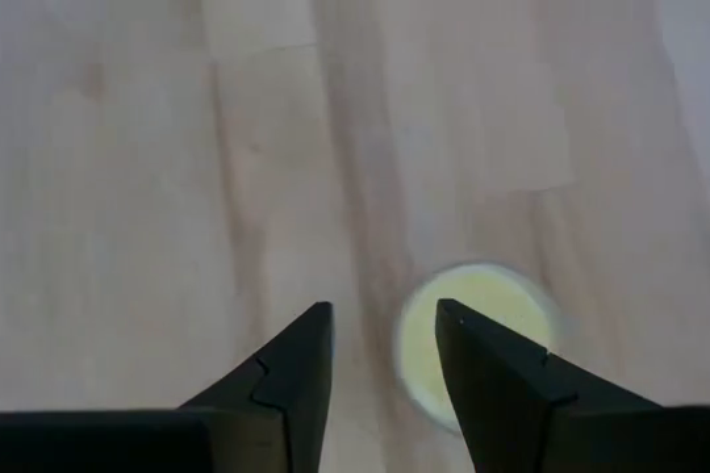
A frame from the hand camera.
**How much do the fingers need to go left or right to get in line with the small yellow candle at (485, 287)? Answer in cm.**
Right 4.5 cm.

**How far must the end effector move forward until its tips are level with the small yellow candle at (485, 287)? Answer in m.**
0.051 m.

